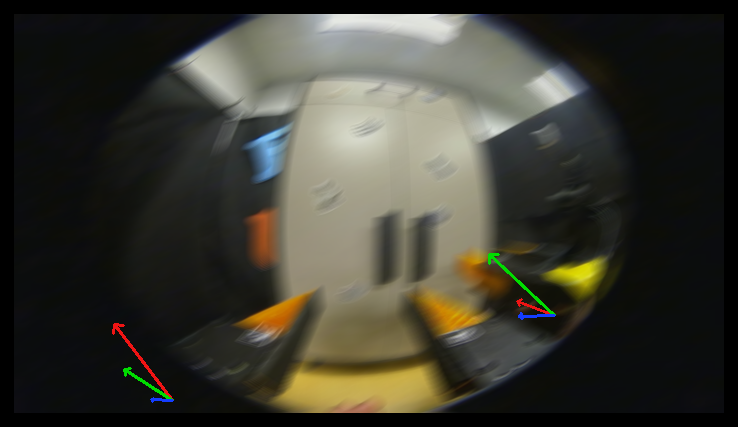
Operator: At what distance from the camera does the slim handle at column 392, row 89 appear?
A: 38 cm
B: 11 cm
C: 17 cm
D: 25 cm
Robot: A
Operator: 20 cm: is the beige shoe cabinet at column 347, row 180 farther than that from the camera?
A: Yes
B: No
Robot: A
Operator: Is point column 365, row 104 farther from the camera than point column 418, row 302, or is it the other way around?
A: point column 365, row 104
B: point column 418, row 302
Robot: A
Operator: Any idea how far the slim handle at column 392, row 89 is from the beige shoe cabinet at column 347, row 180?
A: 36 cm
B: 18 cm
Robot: A
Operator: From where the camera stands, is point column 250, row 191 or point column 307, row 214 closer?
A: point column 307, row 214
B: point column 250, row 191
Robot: A
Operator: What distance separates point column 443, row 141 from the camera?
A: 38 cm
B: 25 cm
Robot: A
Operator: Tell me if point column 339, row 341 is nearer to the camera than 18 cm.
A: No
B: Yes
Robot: A
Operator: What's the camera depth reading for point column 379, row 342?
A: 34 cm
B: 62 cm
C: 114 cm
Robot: A
